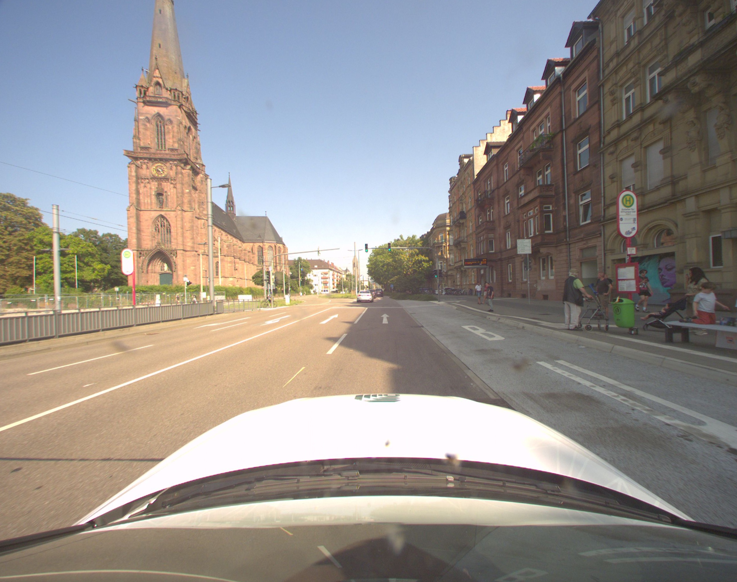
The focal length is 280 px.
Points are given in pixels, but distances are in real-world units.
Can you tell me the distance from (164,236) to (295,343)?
71.8 m

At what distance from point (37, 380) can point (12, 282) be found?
6329cm

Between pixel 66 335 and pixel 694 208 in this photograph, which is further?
pixel 694 208

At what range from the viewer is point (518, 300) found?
22670 millimetres

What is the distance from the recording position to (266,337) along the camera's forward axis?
30.1 feet

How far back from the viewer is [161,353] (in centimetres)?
720

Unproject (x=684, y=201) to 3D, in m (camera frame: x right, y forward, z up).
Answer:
(13.31, 11.80, 3.72)

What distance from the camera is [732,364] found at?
4.10m

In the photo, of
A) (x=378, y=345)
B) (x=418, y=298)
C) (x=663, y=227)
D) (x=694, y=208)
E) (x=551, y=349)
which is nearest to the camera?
(x=551, y=349)

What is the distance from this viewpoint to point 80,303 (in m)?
42.6

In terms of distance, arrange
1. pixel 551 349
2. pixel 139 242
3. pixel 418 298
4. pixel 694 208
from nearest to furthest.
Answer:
pixel 551 349, pixel 694 208, pixel 418 298, pixel 139 242

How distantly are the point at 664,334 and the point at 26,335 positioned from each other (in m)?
17.1

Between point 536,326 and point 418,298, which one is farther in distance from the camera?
point 418,298

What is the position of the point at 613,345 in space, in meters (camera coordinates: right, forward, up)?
(4.93, 5.68, -1.13)

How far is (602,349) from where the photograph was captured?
5.88 meters

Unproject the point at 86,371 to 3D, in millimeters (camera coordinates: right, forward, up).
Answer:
(-5956, 5717, -1675)

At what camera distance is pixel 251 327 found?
12238 mm

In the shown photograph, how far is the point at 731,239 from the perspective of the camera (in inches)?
403

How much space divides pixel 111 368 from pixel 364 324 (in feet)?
26.8

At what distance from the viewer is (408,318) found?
1467cm

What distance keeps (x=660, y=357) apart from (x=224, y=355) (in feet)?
28.5

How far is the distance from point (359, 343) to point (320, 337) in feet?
5.90

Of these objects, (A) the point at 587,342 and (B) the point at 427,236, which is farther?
(B) the point at 427,236
